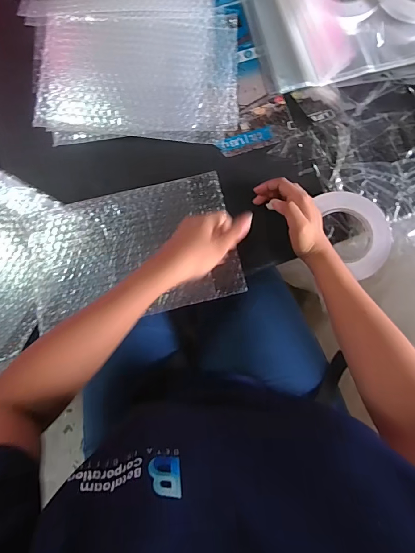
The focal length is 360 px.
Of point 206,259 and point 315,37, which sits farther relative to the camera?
point 315,37

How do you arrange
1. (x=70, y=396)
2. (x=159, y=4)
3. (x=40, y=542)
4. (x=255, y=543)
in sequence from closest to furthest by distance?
1. (x=40, y=542)
2. (x=255, y=543)
3. (x=70, y=396)
4. (x=159, y=4)

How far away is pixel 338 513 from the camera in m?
0.247

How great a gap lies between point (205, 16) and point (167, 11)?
0.202 ft

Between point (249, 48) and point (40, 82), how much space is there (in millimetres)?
345

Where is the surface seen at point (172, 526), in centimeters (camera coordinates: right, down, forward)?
(-2.1, 13.2, 22.4)

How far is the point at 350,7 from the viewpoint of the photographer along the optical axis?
1.688ft

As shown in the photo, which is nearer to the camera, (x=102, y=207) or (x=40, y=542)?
(x=40, y=542)

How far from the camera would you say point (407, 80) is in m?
0.531

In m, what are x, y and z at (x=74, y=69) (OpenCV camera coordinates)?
(-0.207, -0.322, 0.491)

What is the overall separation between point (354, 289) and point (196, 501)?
291 mm

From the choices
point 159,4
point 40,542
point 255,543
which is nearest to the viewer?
point 40,542

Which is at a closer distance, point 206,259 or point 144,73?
point 206,259

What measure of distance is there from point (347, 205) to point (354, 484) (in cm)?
37.7

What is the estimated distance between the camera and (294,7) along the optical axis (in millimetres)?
527

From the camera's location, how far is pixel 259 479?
26.0 centimetres

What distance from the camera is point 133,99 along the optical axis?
0.505 m

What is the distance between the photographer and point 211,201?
540 mm

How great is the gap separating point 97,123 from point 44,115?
0.083 metres

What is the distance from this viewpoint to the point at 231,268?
53.8cm

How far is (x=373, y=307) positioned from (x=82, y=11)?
1.914ft

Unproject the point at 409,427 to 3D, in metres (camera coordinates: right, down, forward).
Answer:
(0.174, 0.125, 0.363)

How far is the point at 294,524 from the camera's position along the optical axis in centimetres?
23.9
